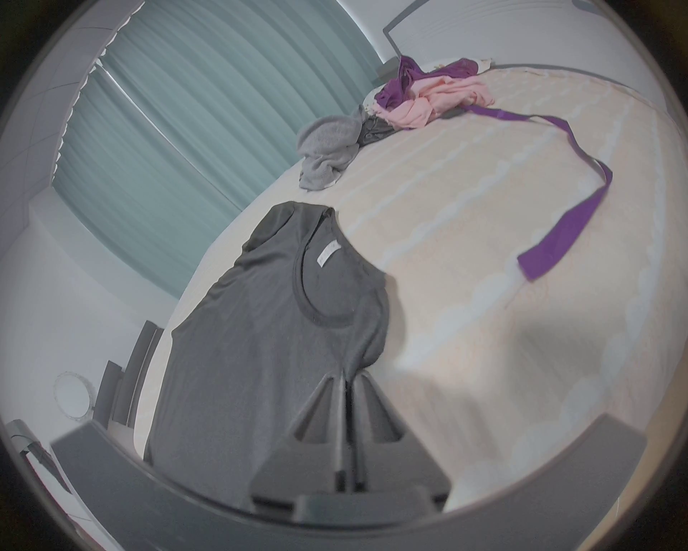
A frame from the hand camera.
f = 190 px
1. Is point <266, 284> further away from the camera than point <476, 352>?
Yes.
2. Is point <173, 293> out past 50 in from the camera?
Yes.
3. how much farther is point <230, 160> compared to point <382, 236>
Give it in inches. Round it.
Roughly 41 in.
4. Tell me how far into the scene point <211, 383> sits, measured from the camera. Give it in inches. Round it.
The camera is 7 in from point <211, 383>.
5. Could you tell me how far apart point <429, 363> and point <173, 293> really are in inches? Round it.
The distance is about 117 in.
6. how far away is point <429, 363> from the camera in this shot
Give it in inches. Round it.
Roughly 4 in.
7. I need the actual distance from point <211, 383> to point <230, 160>, not the on-screen one. Give it in inches. Round it.
Approximately 65 in.
